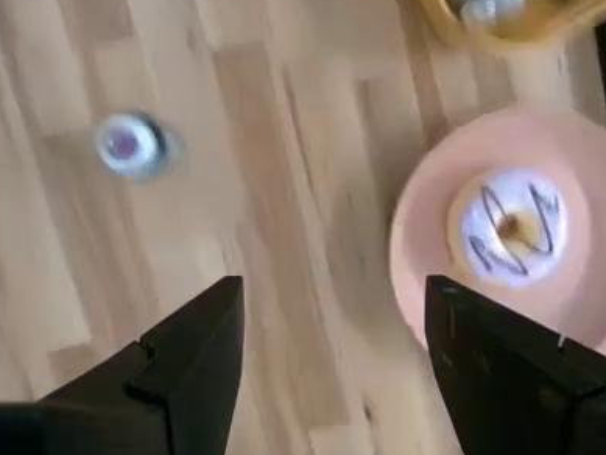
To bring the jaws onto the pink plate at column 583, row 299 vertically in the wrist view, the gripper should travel 13.7 cm down.
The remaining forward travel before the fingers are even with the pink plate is 22.6 cm.
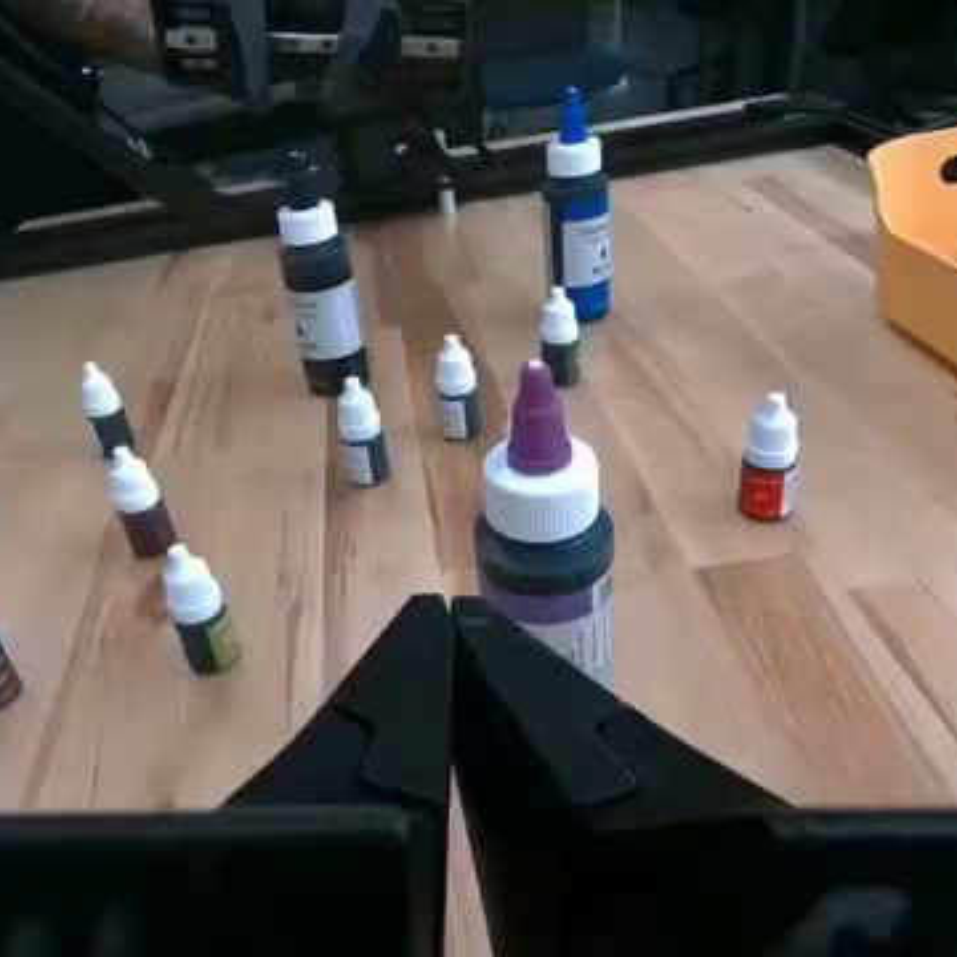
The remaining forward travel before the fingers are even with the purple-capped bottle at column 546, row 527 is 8.6 cm.
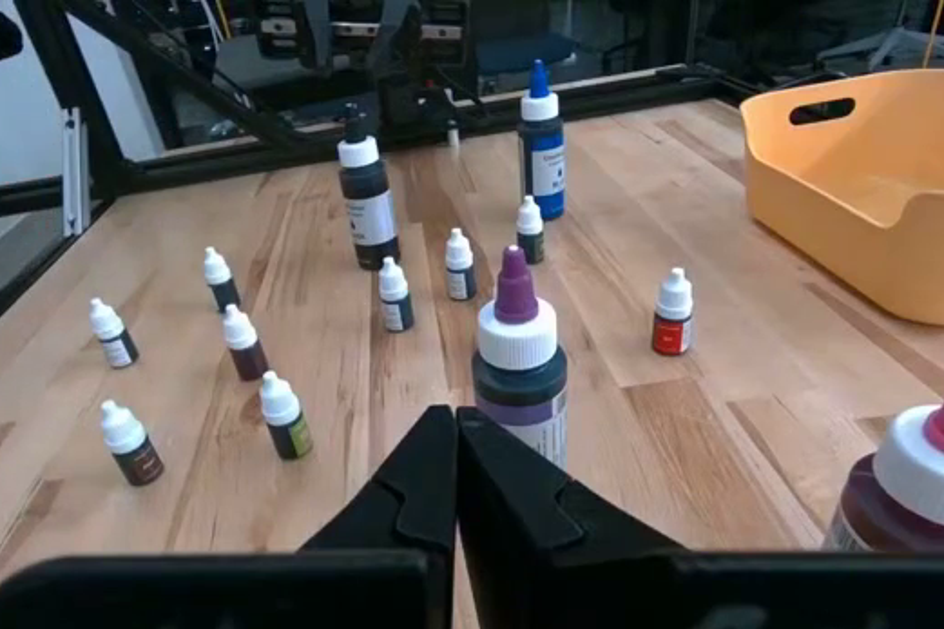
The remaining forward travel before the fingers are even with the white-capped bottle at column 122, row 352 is 26.0 cm.
